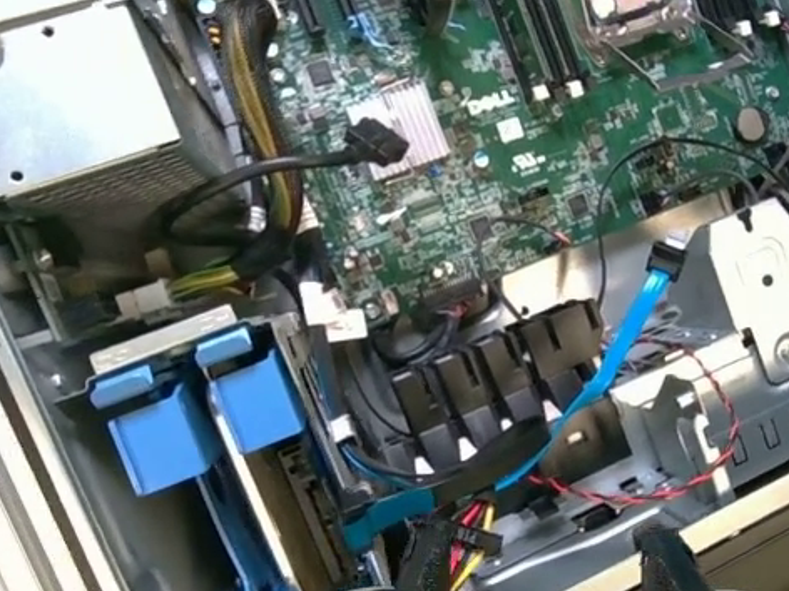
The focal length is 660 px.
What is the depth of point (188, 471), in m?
0.21
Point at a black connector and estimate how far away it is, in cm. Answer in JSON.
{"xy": [375, 144], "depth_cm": 28.5}
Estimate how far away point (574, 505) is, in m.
0.29
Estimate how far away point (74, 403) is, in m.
0.20
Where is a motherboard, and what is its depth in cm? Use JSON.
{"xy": [537, 32], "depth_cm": 36.0}
